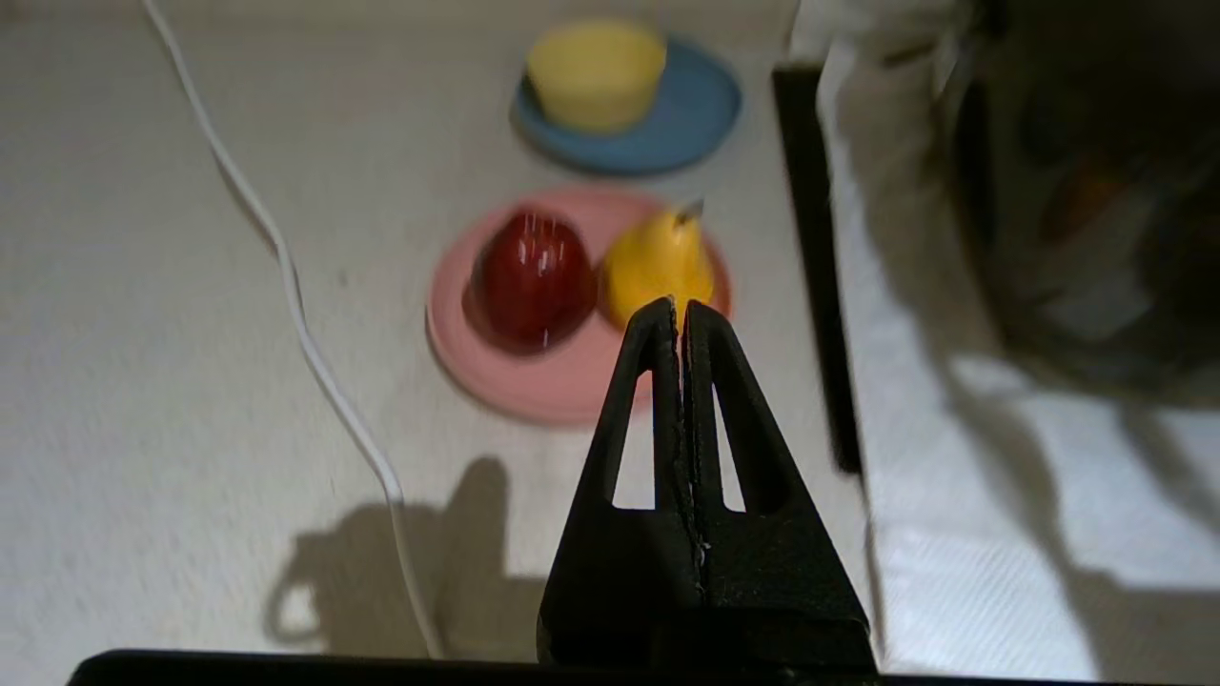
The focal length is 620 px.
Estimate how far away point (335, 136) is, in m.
0.537
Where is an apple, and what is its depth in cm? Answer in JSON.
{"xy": [536, 282], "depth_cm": 35.1}
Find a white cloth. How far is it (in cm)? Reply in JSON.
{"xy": [1044, 489], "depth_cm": 35.3}
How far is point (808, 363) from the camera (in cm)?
40.4
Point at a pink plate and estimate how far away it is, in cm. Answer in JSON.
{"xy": [544, 387], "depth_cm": 39.1}
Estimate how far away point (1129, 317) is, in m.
0.328
